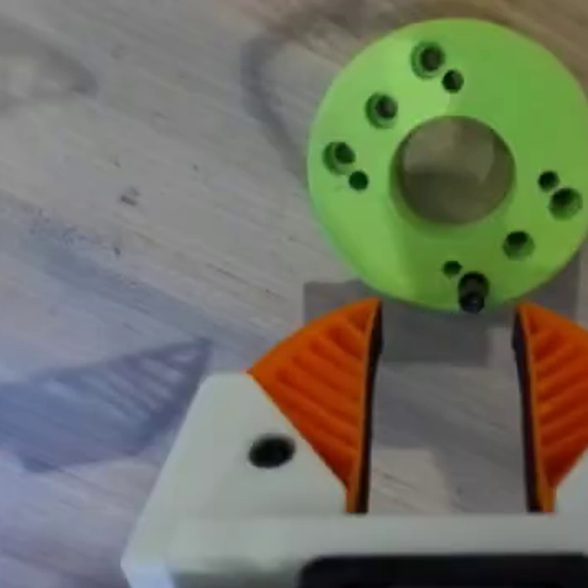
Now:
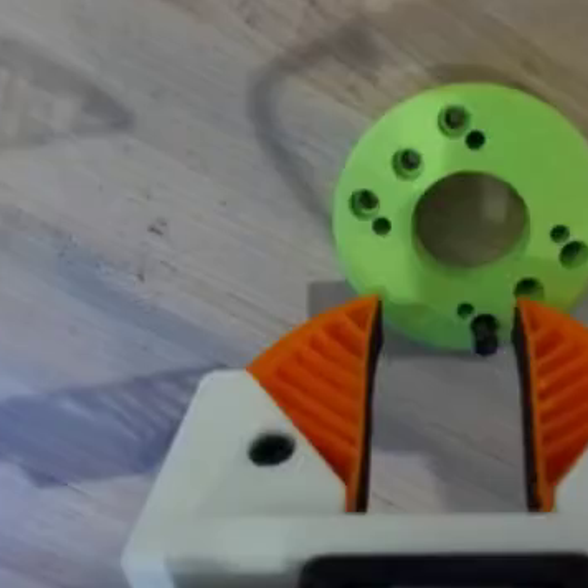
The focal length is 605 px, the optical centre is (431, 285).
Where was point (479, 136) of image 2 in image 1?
[457, 76]
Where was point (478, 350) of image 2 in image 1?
[464, 307]
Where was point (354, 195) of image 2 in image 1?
[328, 148]
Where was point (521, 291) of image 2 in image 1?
[510, 246]
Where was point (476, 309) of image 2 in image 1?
[464, 268]
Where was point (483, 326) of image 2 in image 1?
[471, 282]
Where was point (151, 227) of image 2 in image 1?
[123, 197]
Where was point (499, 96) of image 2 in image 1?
[477, 32]
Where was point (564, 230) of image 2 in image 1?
[553, 176]
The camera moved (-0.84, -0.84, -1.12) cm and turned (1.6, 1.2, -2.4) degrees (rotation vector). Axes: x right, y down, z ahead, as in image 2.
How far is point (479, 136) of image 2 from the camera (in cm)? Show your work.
Same point in image 1: (457, 76)
Lens distortion: small
Corrected for the turn = (457, 76) rotated by (-1.6, -1.2, 2.4) degrees = (452, 96)
Parallax in y = 96 - 136 = -40 px
Pixels from centre = 96 - 285 = -189 px
Depth = (focal length · move down - pixels from centre · move ahead) / parallax = (605 · (-0.84) - (-189) · (-1.12)) / (-40) = (-508.2 - 211.68) / (-40) = -719.88 / (-40) = 18.0 cm
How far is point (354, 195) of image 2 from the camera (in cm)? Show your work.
Same point in image 1: (328, 148)
Lens distortion: small
Corrected for the turn = (328, 148) rotated by (-1.6, -1.2, 2.4) degrees = (321, 161)
Parallax in y = 161 - 195 = -34 px
Pixels from centre = 161 - 285 = -124 px
Depth = (focal length · move down - pixels from centre · move ahead) / parallax = (605 · (-0.84) - (-124) · (-1.12)) / (-34) = (-508.2 - 138.88) / (-34) = -647.08 / (-34) = 19.0 cm
